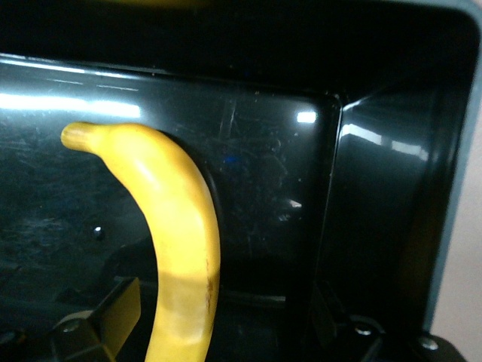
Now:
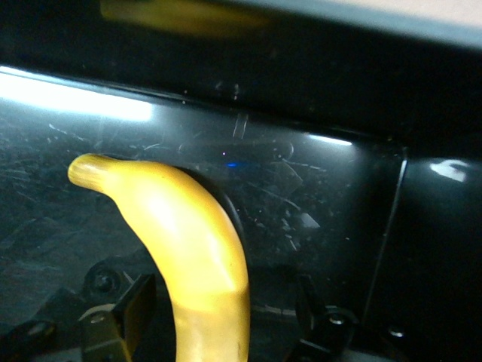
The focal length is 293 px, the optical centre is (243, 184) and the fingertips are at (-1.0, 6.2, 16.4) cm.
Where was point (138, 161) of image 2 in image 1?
[119, 126]
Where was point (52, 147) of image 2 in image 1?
[46, 120]
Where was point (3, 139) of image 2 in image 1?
[4, 116]
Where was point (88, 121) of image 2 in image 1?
[76, 96]
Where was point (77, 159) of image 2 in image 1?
[68, 125]
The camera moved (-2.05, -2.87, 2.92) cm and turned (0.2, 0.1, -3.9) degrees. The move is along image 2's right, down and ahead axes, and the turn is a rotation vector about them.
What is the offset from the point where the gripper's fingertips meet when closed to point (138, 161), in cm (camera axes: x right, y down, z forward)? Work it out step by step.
Match in image 1: (119, 126)
Lens distortion: small
Without the rotation = (119, 126) rotated by (-0.2, -0.1, 3.9) degrees = (123, 119)
Disparity in y = 119 - 161 = -42 px
Pixels from centre = 119 - 184 = -65 px
Depth = (focal length * move down - pixels from centre * move ahead) / disparity = (293 * (-2.87) - (-65) * 2.92) / (-42) = (-840.91 - (-189.8)) / (-42) = -651.11 / (-42) = 15.5 cm
Right of the camera = (x - centre x) * depth / focal length = (138 - 243) * 15.5 / 293 = -5.6 cm
Down from the camera = (y - centre y) * depth / focal length = (161 - 184) * 15.5 / 293 = -1.2 cm
From the fingertips = (right, down, depth) - fingertips = (-5.6, -1.2, 15.5) - (-1.0, 6.2, 16.4) = (-4.6, -7.4, -0.9) cm
Between the fingers? no
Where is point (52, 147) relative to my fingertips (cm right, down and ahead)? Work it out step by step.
Match in image 1: (46, 120)
Lens distortion: small
Without the rotation = (46, 120) rotated by (-0.2, -0.1, 3.9) degrees = (50, 108)
Disparity in y = 108 - 147 = -39 px
Pixels from centre = 108 - 184 = -76 px
Depth = (focal length * move down - pixels from centre * move ahead) / disparity = (293 * (-2.87) - (-76) * 2.92) / (-39) = (-840.91 - (-221.92)) / (-39) = -618.99 / (-39) = 15.9 cm
Right of the camera = (x - centre x) * depth / focal length = (52 - 243) * 15.9 / 293 = -10.4 cm
Down from the camera = (y - centre y) * depth / focal length = (147 - 184) * 15.9 / 293 = -2.0 cm
From the fingertips = (right, down, depth) - fingertips = (-10.4, -2.0, 15.9) - (-1.0, 6.2, 16.4) = (-9.4, -8.2, -0.5) cm
Between the fingers? no
